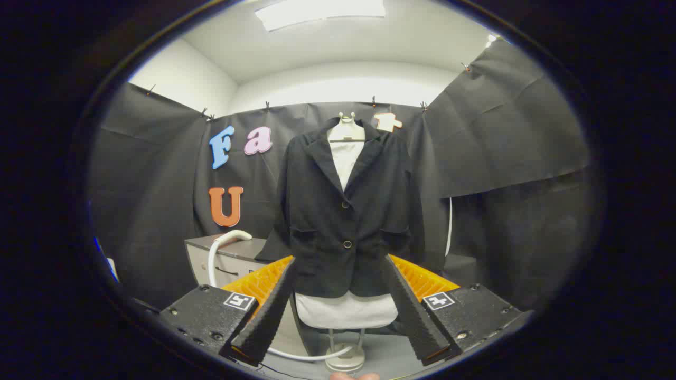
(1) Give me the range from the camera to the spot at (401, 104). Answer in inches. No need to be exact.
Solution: It's roughly 46 inches from the lens.
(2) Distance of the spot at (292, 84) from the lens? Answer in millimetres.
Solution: Depth: 1356 millimetres.
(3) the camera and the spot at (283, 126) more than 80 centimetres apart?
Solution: yes
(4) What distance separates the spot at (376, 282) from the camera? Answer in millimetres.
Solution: Roughly 421 millimetres.
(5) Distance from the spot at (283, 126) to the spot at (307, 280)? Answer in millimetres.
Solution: Approximately 1053 millimetres.
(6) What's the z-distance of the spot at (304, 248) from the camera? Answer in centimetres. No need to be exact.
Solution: 44 centimetres from the camera.
